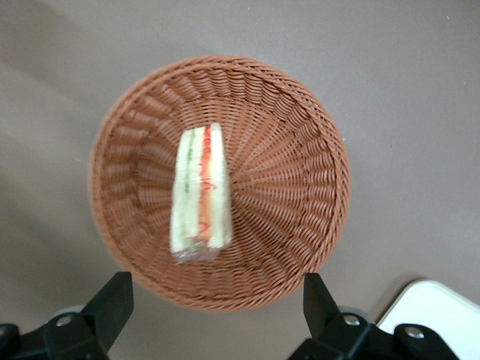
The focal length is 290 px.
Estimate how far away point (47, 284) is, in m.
0.41
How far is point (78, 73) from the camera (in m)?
0.36
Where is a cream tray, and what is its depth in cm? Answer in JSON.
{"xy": [439, 307], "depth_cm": 40.3}
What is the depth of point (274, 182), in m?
0.36
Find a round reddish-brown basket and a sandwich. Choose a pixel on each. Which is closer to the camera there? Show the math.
Round reddish-brown basket: pixel (315, 150), depth ≈ 33.5 cm
Sandwich: pixel (202, 191), depth ≈ 28.2 cm
Comparison: 28.2 < 33.5
Closer: sandwich
